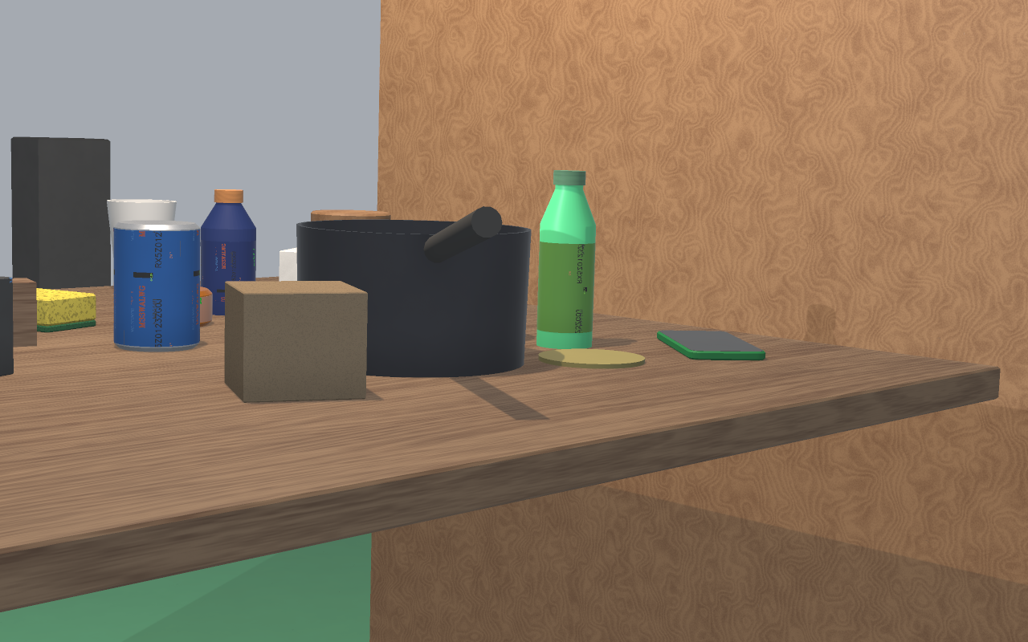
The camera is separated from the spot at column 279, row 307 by 1.10 m.
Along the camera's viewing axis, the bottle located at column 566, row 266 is 1.41 m out.
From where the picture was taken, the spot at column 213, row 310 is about 1.61 m away.
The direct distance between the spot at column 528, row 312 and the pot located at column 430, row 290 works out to 0.50 m.
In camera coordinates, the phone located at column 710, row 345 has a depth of 1.42 m.
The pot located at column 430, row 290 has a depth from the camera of 1.22 m.
